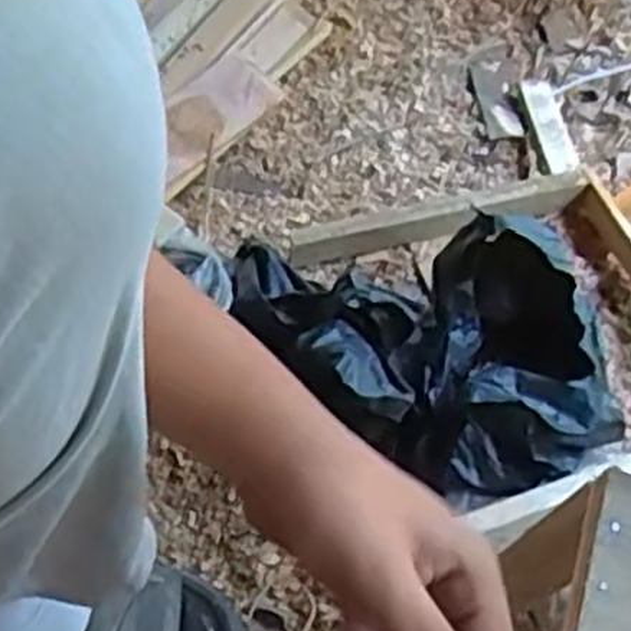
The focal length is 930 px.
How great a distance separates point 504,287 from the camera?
2.296ft

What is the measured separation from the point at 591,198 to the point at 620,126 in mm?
110

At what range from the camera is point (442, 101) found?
88.0cm

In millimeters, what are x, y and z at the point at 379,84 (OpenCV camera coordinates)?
(58, -215, 896)

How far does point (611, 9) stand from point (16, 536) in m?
0.777

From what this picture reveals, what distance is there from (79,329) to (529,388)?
461mm

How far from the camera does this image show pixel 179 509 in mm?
686

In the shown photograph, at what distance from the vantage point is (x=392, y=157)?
33.80 inches

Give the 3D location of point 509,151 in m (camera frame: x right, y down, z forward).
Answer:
(0.168, -0.142, 0.844)

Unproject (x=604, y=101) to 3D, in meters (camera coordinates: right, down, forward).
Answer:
(0.258, -0.191, 0.877)

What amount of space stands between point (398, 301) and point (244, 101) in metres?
0.280

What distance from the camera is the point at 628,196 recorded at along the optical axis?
2.690 ft

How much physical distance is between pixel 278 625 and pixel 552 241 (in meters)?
0.334

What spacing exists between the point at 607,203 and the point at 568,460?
9.89 inches

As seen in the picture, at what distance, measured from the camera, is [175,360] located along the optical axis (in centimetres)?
38.4

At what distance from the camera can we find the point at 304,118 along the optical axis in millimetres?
882

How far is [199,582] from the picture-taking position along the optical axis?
645 mm

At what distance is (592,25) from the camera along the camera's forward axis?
914 millimetres
